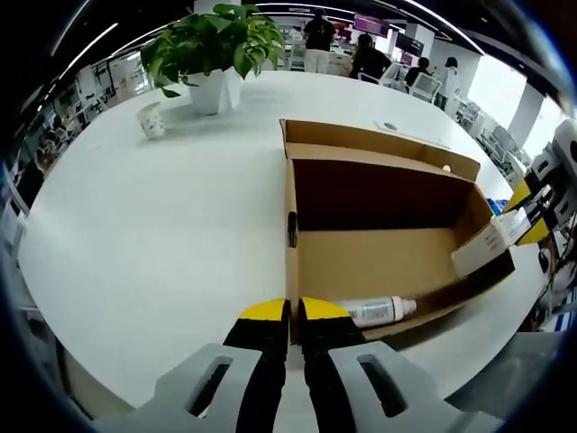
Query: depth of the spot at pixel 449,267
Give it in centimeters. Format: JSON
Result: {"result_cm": 20.3}
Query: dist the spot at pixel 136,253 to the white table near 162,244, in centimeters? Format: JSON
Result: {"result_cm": 4.8}
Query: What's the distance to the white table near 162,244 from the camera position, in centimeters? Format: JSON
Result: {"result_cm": 20.4}
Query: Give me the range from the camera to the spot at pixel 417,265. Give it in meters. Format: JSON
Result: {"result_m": 0.206}
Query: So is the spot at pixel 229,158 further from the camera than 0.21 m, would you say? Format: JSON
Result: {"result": true}
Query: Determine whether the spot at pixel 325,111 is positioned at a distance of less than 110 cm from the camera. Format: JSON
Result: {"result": true}
